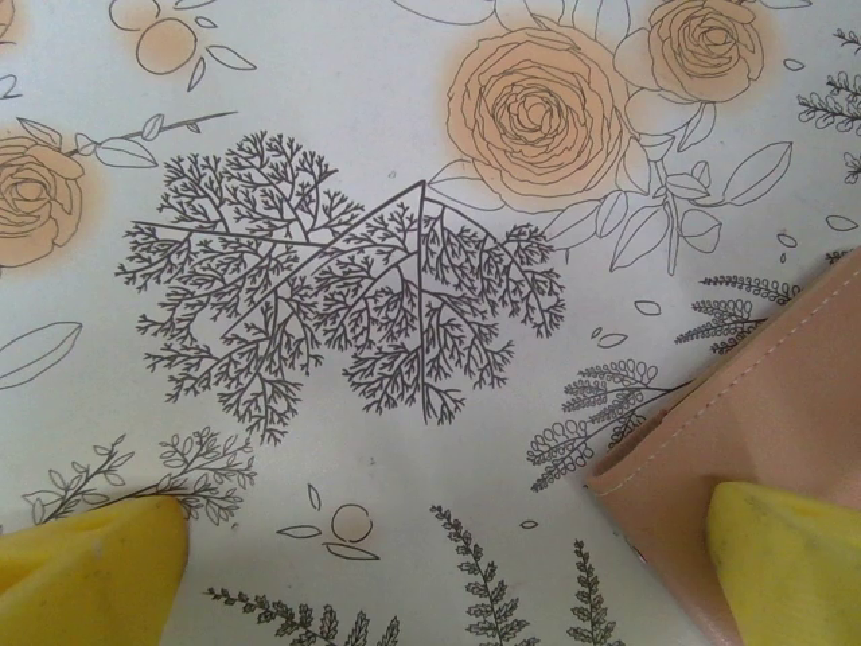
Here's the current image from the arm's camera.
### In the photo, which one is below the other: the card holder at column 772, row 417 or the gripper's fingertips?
The gripper's fingertips

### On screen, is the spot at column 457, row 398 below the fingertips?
No

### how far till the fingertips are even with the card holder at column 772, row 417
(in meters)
0.009 meters

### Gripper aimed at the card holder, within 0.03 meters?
No

